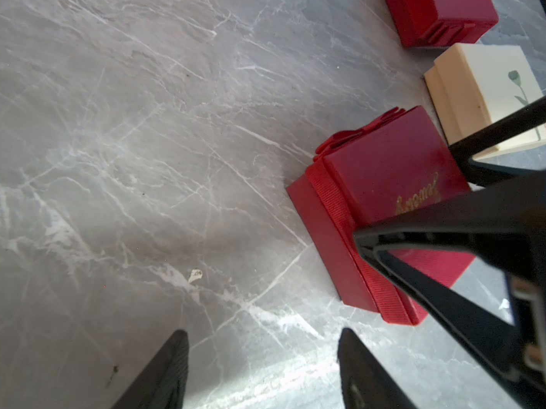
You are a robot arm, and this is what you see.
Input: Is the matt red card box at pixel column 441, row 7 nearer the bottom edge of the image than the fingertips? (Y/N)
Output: N.
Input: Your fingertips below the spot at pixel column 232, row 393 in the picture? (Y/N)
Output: N.
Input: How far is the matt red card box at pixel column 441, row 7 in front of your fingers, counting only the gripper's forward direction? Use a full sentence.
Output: The approach-axis offset between the TCP and the matt red card box at pixel column 441, row 7 is 19.1 cm.
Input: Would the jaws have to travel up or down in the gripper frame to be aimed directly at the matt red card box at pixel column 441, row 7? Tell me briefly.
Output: Move up.
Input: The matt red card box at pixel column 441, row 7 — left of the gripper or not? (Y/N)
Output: N
